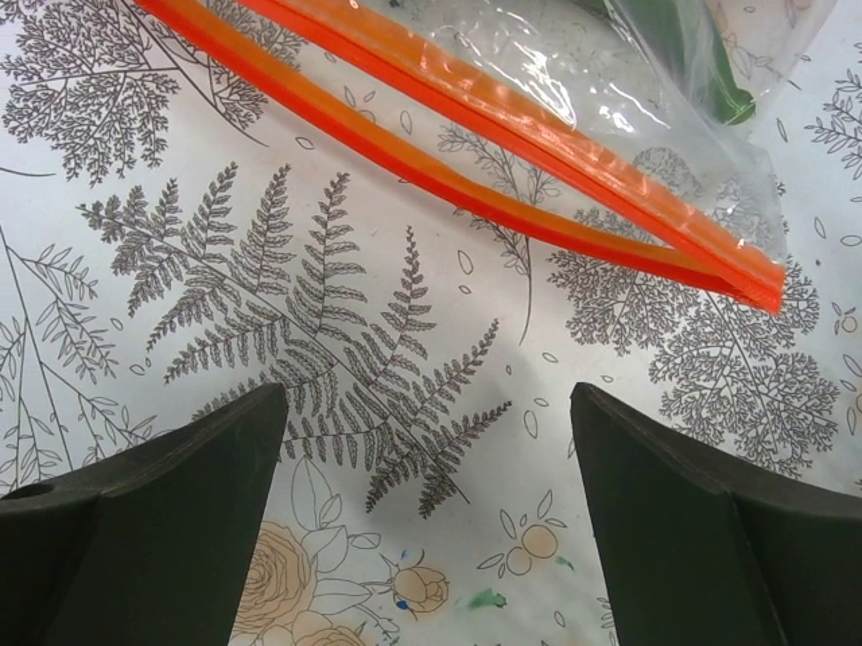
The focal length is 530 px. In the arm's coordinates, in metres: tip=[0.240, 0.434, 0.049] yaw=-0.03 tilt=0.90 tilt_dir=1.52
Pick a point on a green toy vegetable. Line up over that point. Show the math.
Green toy vegetable: at (660, 23)
Where the gripper would land: (425, 388)
Offset right in the picture ≈ 0.081 m
Offset up in the picture ≈ 0.126 m
Picture right, in the arm's axes = (cos(yaw), sin(yaw)) = (cos(-0.03), sin(-0.03)) = (1.000, -0.030)
Picture up, in the arm's axes = (-sin(yaw), cos(yaw)) = (0.030, 1.000)
Move = offset right × picture right + offset up × picture up = 0.081 × (1.000, -0.030) + 0.126 × (0.030, 1.000) = (0.085, 0.124) m
Goal = tip + move = (0.240, 0.434) + (0.085, 0.124) = (0.325, 0.558) m
Length of the move = √(0.085² + 0.124²) = 0.150 m
Lined up already (within 0.02 m)? 0.150 ≥ 0.02, so no
